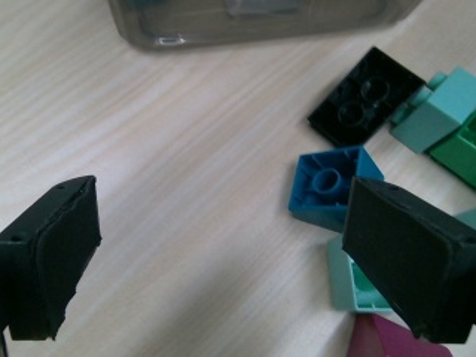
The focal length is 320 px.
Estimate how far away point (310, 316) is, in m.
0.146
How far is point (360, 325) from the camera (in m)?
0.141
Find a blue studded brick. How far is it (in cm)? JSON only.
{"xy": [327, 185], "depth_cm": 15.5}
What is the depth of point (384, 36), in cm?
21.4
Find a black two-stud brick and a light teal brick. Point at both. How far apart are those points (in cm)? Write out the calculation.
Black two-stud brick: pixel (363, 97), depth ≈ 16.7 cm
Light teal brick: pixel (438, 112), depth ≈ 15.6 cm
Offset in the image plane ≈ 3.2 cm
Depth offset = 16.7 − 15.6 = 1.1 cm
Distance = √(offset in the image plane² + depth offset²) = √(3.2² + 1.1²) = 3.4 cm
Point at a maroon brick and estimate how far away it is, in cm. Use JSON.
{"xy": [390, 342], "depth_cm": 12.6}
